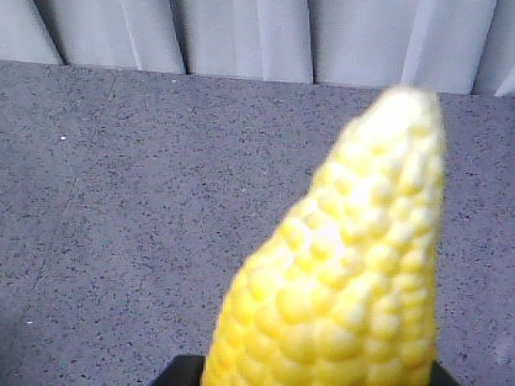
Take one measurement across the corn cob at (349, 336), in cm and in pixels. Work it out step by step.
Physical size ≈ 3.6 cm
Edge pixels: (222, 310), (433, 354)
Size in the image = √((433 − 222)² + (354 − 310)²) = 216 px
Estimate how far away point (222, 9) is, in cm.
56.9
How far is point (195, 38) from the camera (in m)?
0.594
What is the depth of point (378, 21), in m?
0.570
